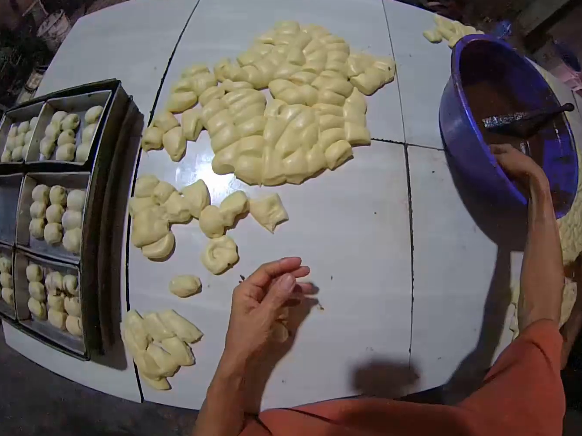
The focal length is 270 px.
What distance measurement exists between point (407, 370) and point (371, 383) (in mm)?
71

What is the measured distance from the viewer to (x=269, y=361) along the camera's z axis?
37.3 centimetres

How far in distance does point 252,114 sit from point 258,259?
262mm

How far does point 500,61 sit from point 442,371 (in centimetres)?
77.4

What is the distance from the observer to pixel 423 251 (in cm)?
43.1

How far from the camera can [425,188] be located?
0.46 metres

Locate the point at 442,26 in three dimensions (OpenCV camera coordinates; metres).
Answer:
(0.408, -0.559, 0.524)

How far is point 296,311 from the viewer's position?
400 millimetres

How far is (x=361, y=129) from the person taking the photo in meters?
0.45

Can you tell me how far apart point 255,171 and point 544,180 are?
0.47m

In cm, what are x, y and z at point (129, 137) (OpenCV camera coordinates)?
(-29.6, -14.0, 40.0)

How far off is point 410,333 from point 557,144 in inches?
23.38

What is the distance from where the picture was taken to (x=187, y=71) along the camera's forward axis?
1.464 ft

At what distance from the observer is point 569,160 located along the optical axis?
357 millimetres

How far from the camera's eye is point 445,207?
447mm

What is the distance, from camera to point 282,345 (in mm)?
387

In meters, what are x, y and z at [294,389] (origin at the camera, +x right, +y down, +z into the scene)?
(-0.004, 0.287, 0.381)

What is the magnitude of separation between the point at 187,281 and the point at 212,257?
57mm
